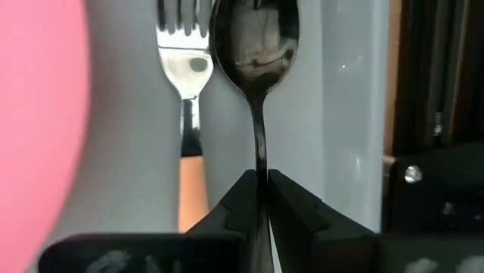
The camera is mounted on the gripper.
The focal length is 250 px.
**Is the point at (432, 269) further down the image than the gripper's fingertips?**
Yes.

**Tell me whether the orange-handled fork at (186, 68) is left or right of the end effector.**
My answer: left.

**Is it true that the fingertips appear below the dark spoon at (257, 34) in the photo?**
Yes.

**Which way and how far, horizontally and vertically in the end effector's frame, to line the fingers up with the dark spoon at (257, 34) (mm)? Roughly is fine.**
It's 4 mm to the left and 59 mm up.

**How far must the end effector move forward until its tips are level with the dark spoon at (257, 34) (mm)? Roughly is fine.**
Still 7 mm.

